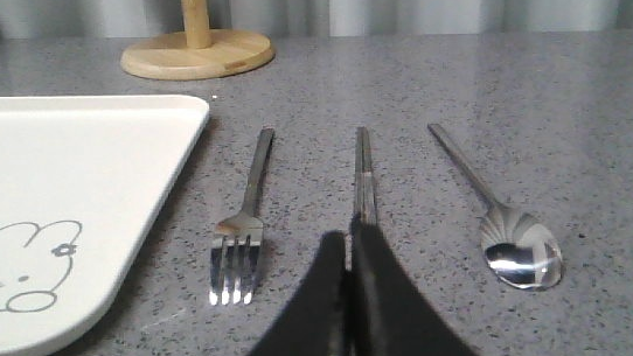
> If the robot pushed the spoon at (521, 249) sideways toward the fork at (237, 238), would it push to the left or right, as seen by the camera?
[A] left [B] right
A
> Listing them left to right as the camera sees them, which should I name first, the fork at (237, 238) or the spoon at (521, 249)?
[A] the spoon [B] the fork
B
